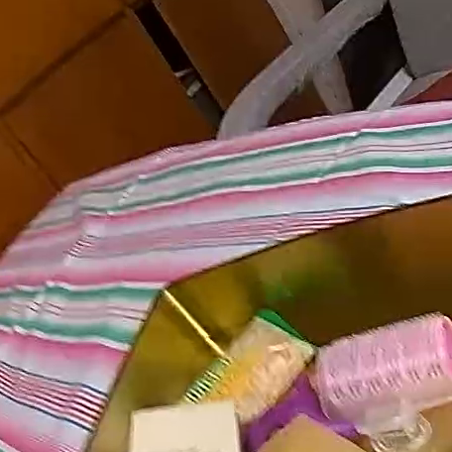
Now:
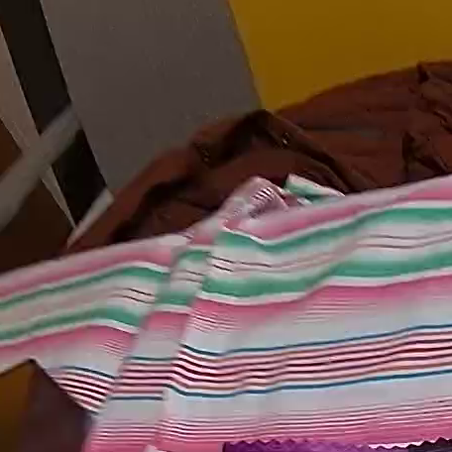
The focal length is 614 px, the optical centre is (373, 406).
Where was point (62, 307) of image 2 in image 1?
out of view
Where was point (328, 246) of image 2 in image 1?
out of view
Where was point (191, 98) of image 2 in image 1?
out of view
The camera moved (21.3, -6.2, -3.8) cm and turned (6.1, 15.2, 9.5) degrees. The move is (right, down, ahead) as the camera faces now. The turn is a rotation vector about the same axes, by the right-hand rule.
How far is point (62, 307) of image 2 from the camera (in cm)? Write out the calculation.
Same point in image 1: out of view, so can't triangulate
Depth by eye ~ 45.0 cm
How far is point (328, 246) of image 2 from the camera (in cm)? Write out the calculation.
Same point in image 1: out of view, so can't triangulate
Depth by eye ~ 38.4 cm
